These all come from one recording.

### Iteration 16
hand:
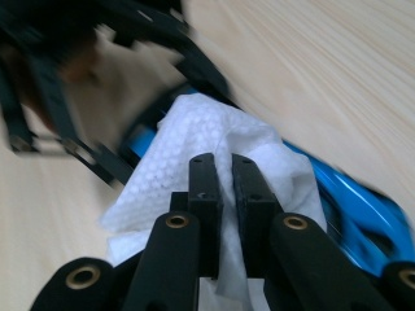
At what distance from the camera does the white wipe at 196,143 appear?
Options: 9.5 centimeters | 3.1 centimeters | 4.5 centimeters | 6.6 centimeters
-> 9.5 centimeters
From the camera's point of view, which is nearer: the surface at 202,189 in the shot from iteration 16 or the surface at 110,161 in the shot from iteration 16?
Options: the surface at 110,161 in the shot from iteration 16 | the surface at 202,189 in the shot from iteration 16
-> the surface at 202,189 in the shot from iteration 16
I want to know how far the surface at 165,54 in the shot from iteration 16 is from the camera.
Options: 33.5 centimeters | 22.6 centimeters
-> 22.6 centimeters

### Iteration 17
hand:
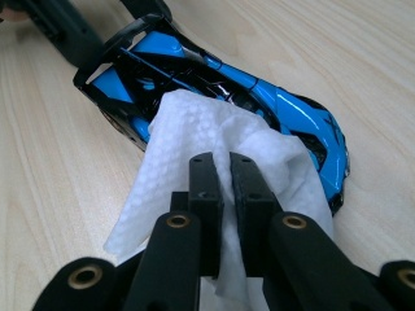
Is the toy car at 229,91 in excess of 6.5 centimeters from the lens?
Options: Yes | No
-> Yes
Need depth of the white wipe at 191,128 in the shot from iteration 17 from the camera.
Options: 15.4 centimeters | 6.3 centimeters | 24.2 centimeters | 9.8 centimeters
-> 9.8 centimeters

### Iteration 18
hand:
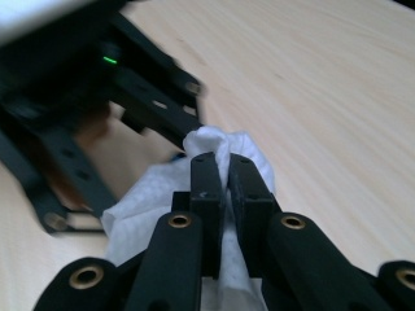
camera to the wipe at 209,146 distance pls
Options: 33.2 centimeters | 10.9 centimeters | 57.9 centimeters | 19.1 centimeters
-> 10.9 centimeters
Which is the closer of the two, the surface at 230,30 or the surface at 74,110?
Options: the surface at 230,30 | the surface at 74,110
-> the surface at 74,110
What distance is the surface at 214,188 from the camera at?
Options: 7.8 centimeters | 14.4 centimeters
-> 7.8 centimeters
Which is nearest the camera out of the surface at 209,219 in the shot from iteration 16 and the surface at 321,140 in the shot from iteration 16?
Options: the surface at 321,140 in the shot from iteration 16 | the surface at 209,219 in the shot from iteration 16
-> the surface at 209,219 in the shot from iteration 16
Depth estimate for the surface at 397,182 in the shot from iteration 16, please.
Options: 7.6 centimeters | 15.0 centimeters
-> 15.0 centimeters

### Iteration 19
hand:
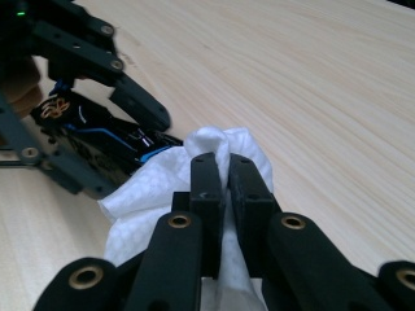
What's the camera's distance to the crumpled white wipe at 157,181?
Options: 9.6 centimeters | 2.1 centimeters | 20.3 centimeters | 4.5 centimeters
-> 9.6 centimeters

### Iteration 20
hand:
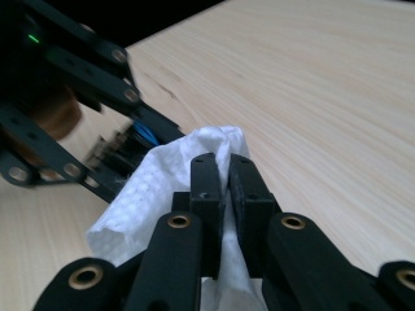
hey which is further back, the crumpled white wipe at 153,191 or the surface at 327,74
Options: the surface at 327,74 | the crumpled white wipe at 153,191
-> the surface at 327,74

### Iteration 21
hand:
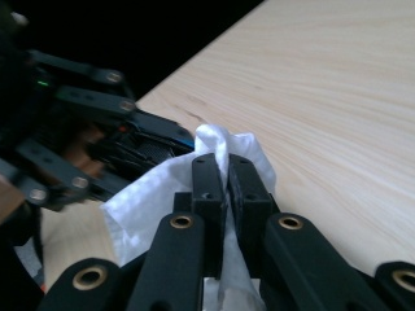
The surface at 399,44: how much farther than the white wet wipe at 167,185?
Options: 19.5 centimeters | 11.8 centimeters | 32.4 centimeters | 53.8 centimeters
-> 19.5 centimeters
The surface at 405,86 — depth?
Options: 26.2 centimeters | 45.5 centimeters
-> 26.2 centimeters
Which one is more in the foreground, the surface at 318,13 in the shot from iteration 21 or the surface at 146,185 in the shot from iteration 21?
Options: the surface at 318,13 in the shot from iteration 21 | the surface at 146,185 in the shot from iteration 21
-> the surface at 146,185 in the shot from iteration 21
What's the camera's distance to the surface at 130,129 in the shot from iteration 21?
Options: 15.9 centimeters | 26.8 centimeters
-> 15.9 centimeters
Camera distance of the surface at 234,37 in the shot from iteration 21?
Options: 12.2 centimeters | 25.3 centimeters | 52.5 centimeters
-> 52.5 centimeters
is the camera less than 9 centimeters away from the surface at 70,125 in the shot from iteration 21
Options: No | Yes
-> No
